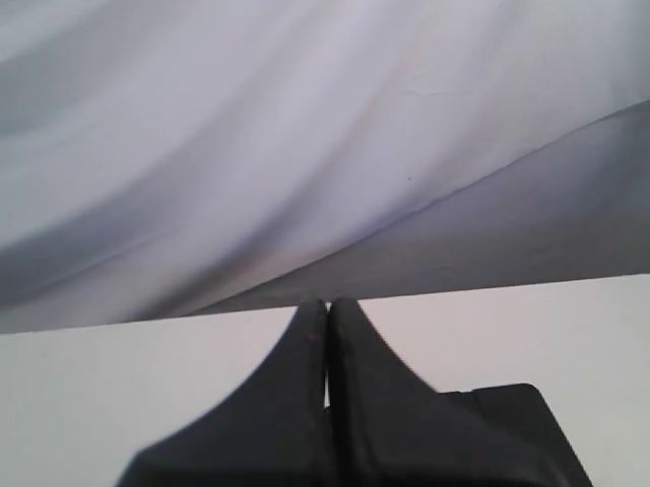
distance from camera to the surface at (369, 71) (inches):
34
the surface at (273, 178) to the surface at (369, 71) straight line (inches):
10
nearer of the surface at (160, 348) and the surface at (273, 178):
surface at (160, 348)
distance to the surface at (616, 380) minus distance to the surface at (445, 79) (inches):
-12
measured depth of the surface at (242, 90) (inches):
33
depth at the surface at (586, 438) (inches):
20
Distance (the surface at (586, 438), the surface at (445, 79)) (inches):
23
